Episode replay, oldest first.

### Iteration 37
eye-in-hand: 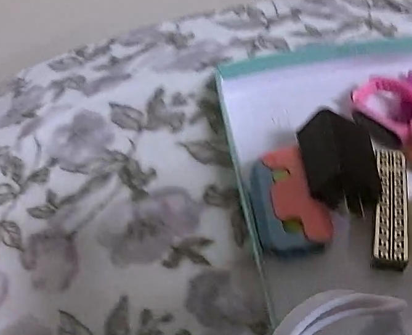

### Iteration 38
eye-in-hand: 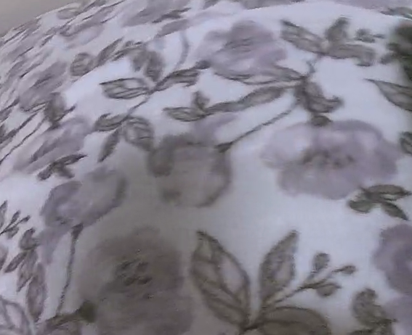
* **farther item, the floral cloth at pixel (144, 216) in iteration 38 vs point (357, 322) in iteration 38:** The floral cloth at pixel (144, 216) in iteration 38.
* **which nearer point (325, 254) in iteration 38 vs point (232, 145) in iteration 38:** Point (325, 254) in iteration 38.

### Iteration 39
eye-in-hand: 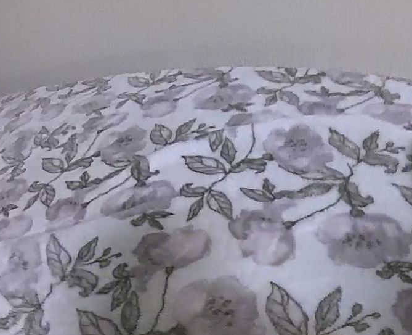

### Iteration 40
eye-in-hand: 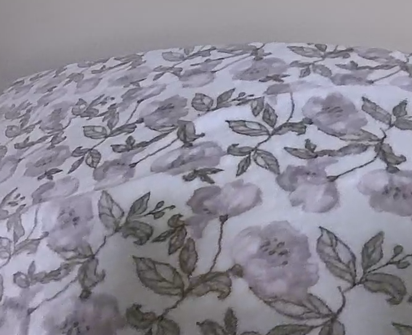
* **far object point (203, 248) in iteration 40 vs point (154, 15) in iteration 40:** Point (154, 15) in iteration 40.
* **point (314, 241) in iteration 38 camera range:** 0.17 m.
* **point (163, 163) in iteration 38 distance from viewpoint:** 0.23 m.
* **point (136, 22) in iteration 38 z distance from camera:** 0.37 m.
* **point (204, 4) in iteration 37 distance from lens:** 0.42 m.
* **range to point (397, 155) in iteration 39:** 0.33 m.
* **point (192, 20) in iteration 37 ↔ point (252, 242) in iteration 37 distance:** 0.30 m.
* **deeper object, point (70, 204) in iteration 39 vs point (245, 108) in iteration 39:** Point (245, 108) in iteration 39.
